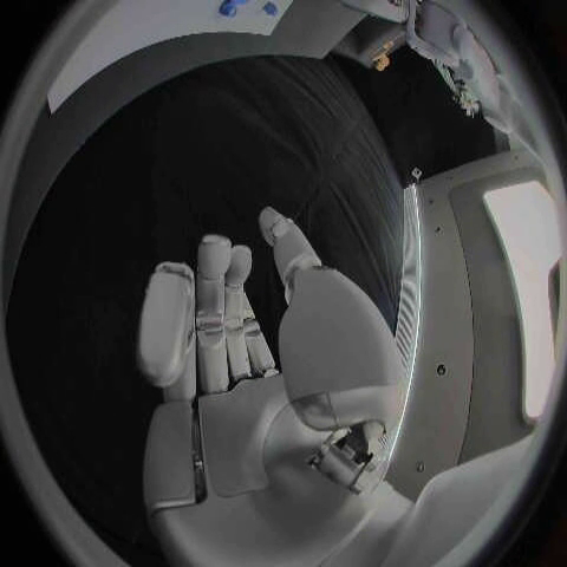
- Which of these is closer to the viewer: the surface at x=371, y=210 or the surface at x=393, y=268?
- the surface at x=371, y=210
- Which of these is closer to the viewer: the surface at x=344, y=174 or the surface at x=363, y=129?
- the surface at x=344, y=174
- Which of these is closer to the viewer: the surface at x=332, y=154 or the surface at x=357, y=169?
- the surface at x=332, y=154
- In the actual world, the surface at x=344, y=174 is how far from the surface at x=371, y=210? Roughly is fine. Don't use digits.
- forty-one centimetres
